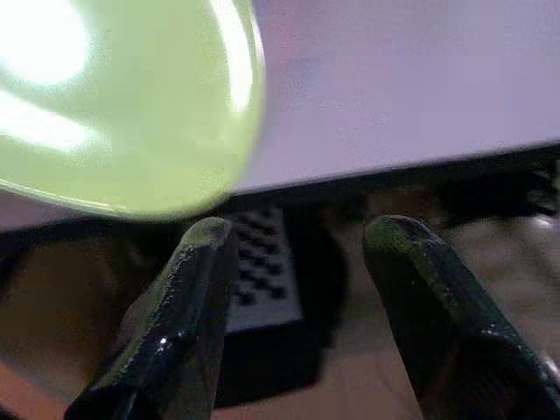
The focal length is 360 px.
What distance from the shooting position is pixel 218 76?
0.663 feet

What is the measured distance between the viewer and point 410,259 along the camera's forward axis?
74 mm

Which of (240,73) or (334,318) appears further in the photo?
(334,318)

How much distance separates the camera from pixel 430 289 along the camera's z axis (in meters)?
0.067

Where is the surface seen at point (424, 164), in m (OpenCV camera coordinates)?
(0.083, -0.023, 0.201)

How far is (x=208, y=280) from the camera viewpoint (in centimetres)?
7.0

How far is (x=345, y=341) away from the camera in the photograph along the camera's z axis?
0.883m

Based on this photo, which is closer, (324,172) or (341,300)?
(324,172)

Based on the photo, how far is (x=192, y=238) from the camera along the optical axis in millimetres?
82

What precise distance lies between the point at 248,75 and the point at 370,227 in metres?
0.142

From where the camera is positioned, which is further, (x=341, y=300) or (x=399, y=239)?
(x=341, y=300)

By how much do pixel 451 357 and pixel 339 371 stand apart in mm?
900

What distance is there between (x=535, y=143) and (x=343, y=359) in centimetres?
79.8

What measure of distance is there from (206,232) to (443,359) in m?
0.057

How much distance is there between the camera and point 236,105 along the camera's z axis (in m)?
0.202

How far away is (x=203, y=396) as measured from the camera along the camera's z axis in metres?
0.069

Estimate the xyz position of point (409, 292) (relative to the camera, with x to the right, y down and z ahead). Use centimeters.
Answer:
(2.8, 1.9, 7.6)
